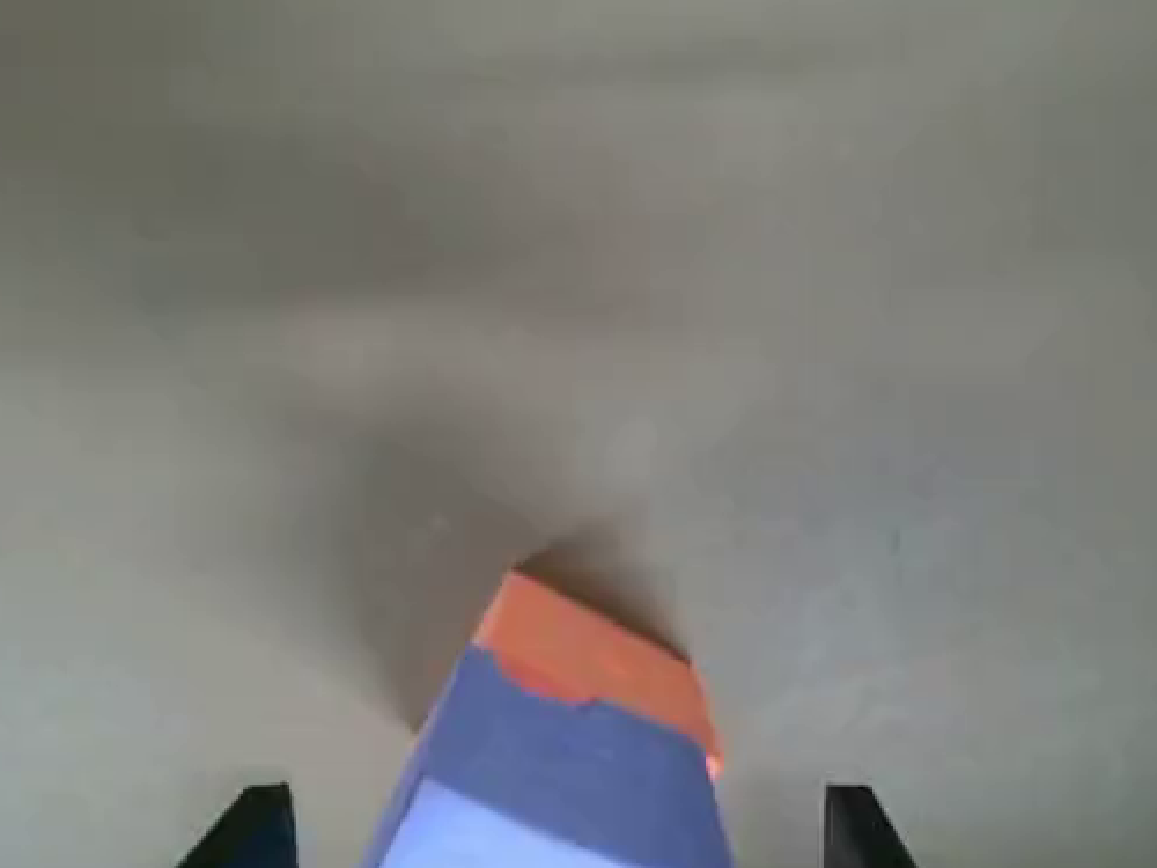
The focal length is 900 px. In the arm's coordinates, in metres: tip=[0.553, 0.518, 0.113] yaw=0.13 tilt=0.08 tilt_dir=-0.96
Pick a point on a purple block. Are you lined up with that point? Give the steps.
Purple block: pixel (547, 846)
Spot straight below the gripper: (567, 792)
Offset right in the image: about -0.002 m
Offset up in the image: about 0.001 m
Image right, in the arm's axes = (cos(yaw), sin(yaw)) = (cos(0.13), sin(0.13)) = (0.992, 0.130)
Image up, in the arm's axes = (-sin(yaw), cos(yaw)) = (-0.130, 0.992)
Move = offset right * image right + offset up * image up = -0.002 * (0.992, 0.130) + 0.001 * (-0.130, 0.992) = (-0.002, 0.001) m
Goal = tip + move = (0.553, 0.518) + (-0.002, 0.001) = (0.551, 0.519) m
Distance to move = sqrt((-0.002)^2 + 0.001^2) = 0.002 m
Lined up (within 0.02 m)? 0.002 < 0.02, so yes
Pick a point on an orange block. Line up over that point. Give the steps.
Orange block: pixel (591, 646)
Spot straight below the gripper: (567, 792)
Offset right in the image: about 0.005 m
Offset up in the image: about -0.003 m
Image right, in the arm's axes = (cos(yaw), sin(yaw)) = (cos(0.13), sin(0.13)) = (0.992, 0.130)
Image up, in the arm's axes = (-sin(yaw), cos(yaw)) = (-0.130, 0.992)
Move = offset right * image right + offset up * image up = 0.005 * (0.992, 0.130) + (-0.003) * (-0.130, 0.992) = (0.005, -0.002) m
Goal = tip + move = (0.553, 0.518) + (0.005, -0.002) = (0.558, 0.516) m
Distance to move = sqrt(0.005^2 + (-0.002)^2) = 0.005 m
Lined up before the move (within 0.02 m)? 0.005 < 0.02, so yes
